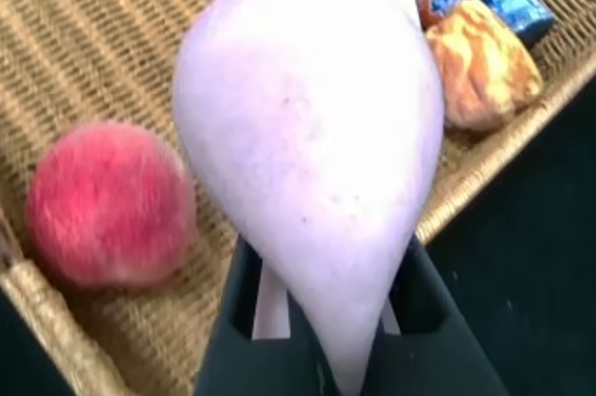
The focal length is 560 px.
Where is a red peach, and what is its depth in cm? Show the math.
Location: (112, 205)
Edges: (108, 120), (114, 287)
Apparent size = √((114 - 108)² + (287 - 120)²) = 167 px
Physical size ≈ 6.4 cm
Depth = focal length × physical size / apparent size = 560 × 6.4 / 167 = 21.5 cm
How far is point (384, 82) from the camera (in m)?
0.077
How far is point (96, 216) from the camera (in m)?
0.197
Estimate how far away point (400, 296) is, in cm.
8.9
